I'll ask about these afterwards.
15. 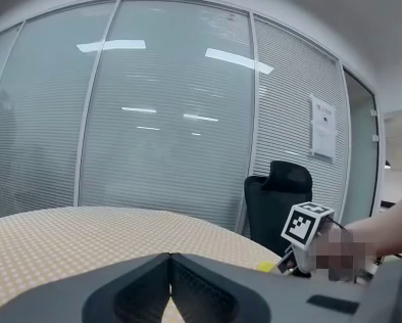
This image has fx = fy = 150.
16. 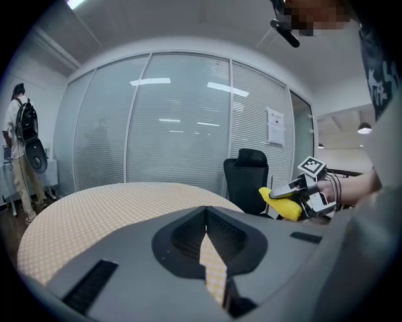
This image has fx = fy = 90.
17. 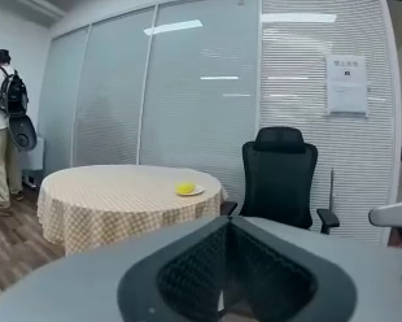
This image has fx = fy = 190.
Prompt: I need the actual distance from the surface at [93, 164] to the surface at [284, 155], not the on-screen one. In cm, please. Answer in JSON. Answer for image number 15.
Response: {"value_cm": 127}

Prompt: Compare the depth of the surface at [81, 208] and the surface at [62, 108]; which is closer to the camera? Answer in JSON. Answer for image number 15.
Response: {"value": "surface at [81, 208]"}

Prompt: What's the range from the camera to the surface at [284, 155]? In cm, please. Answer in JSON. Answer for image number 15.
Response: {"value_cm": 108}

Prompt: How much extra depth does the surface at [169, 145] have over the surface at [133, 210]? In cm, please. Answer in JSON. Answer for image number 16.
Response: {"value_cm": 55}

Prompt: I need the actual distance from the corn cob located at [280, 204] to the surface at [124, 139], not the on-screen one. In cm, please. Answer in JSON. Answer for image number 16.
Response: {"value_cm": 125}

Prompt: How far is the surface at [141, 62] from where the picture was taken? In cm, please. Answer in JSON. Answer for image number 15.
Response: {"value_cm": 88}

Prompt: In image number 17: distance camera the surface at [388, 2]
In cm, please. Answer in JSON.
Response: {"value_cm": 89}

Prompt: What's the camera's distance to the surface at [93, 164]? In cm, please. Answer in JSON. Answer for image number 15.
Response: {"value_cm": 79}

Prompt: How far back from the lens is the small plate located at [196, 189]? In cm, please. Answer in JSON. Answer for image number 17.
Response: {"value_cm": 97}

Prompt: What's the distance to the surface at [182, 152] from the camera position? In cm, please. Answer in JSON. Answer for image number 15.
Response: {"value_cm": 92}

